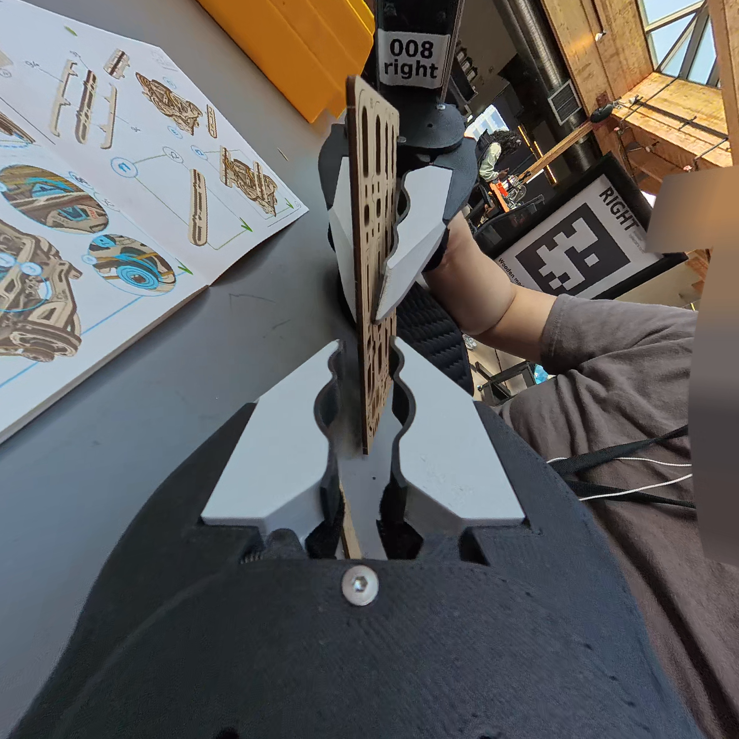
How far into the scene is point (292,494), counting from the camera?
6.8 cm
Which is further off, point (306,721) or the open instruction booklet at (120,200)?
the open instruction booklet at (120,200)
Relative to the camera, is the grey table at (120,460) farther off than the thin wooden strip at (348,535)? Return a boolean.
false
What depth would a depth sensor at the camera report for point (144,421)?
11.5 cm
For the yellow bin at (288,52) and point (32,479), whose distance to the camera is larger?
the yellow bin at (288,52)
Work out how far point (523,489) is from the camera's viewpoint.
6.9 cm
